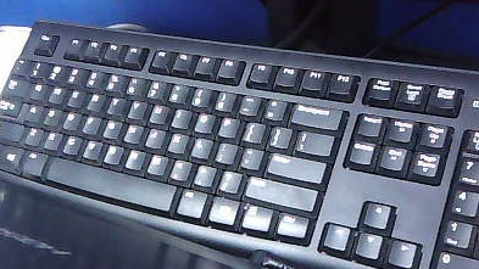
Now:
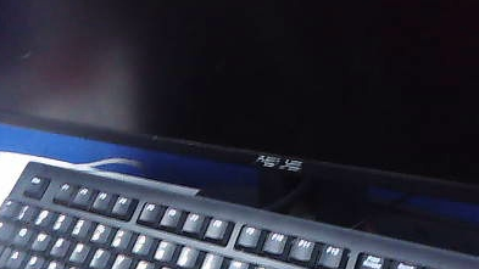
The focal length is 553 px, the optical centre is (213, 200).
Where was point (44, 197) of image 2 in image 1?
[55, 54]
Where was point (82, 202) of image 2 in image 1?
[93, 55]
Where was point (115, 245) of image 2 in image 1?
[129, 92]
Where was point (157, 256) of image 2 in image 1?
[172, 99]
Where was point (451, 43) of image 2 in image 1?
out of view
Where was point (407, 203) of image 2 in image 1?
[416, 42]
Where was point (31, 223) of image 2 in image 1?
[45, 79]
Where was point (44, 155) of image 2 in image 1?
hidden
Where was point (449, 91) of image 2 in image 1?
out of view
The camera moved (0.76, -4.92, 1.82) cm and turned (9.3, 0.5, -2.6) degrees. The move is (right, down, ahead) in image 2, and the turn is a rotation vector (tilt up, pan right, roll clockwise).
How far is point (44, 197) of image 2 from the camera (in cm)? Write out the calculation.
Same point in image 1: (55, 54)
Lens distortion: small
With the camera's turn undone = (55, 54) rotated by (-9.3, -0.5, 2.6) degrees = (59, 140)
Parallax in y = 140 − 197 = -57 px
Pixels from centre = 140 − 200 = -60 px
Depth = (focal length × move down − pixels from centre × move ahead) / parallax = (553 × (-4.92) − (-60) × 1.82) / (-57) = (-2720.76 − (-109.2)) / (-57) = -2611.56 / (-57) = 45.8 cm
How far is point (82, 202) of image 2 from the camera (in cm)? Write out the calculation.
Same point in image 1: (93, 55)
Lens distortion: small
With the camera's turn undone = (93, 55) rotated by (-9.3, -0.5, 2.6) degrees = (96, 142)
Parallax in y = 142 − 202 = -60 px
Pixels from centre = 142 − 200 = -58 px
Depth = (focal length × move down − pixels from centre × move ahead) / parallax = (553 × (-4.92) − (-58) × 1.82) / (-60) = (-2720.76 − (-105.56)) / (-60) = -2615.2 / (-60) = 43.6 cm
